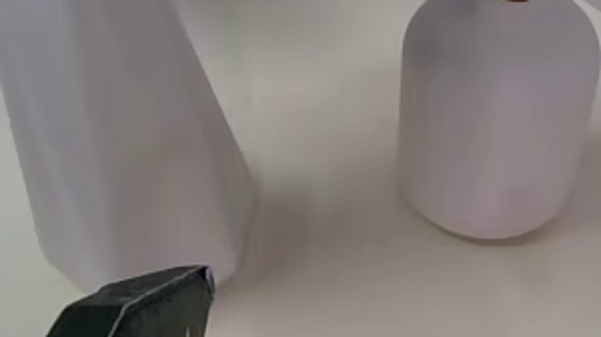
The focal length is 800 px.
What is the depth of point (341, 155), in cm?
34.4
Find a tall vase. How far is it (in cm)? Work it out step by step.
Location: (139, 183)
Endpoints: (7, 105), (198, 58)
Size in pixels = √((198 − 7)² + (105 − 58)²) = 197 px
Physical size ≈ 5.8 cm
Distance = focal length × physical size ÷ size in pixels = 800 × 5.8 ÷ 197 = 23.6 cm
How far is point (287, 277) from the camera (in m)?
0.303
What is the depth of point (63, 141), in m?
0.236
